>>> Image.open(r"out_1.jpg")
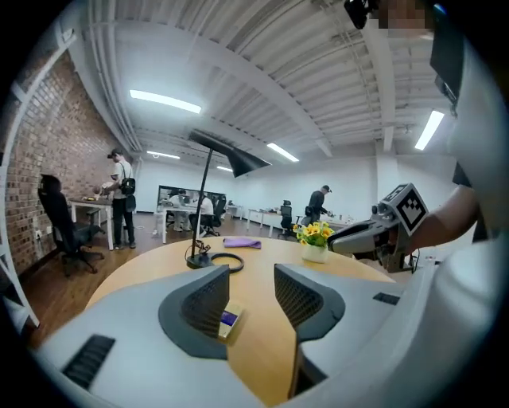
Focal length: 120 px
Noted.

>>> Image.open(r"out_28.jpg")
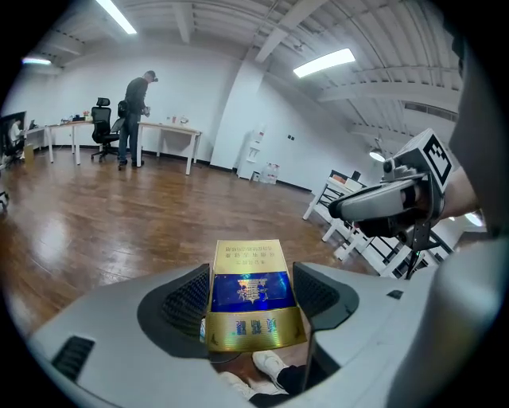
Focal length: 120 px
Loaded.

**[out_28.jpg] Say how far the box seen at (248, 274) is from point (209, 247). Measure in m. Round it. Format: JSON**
{"value_m": 0.9}

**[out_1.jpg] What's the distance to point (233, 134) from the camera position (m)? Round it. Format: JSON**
{"value_m": 3.0}

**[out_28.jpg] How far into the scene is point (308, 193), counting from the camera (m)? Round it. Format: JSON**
{"value_m": 3.8}

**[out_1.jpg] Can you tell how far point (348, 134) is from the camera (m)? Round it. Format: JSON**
{"value_m": 2.4}

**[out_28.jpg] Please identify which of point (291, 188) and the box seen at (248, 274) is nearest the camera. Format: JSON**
{"value": "box seen at (248, 274)"}

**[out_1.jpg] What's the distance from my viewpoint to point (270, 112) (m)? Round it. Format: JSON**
{"value_m": 2.3}

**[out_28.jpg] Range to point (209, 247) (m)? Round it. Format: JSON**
{"value_m": 0.9}

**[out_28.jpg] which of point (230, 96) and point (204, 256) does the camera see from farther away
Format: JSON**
{"value": "point (230, 96)"}

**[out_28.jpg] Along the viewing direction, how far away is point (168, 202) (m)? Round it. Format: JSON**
{"value_m": 1.1}

